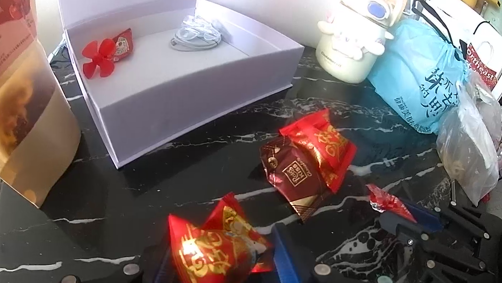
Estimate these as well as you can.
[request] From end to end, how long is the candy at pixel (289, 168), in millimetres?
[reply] About 65 mm
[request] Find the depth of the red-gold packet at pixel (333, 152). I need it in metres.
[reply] About 0.169 m
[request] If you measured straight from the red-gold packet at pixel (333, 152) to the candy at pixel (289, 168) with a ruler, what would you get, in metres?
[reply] About 0.042 m
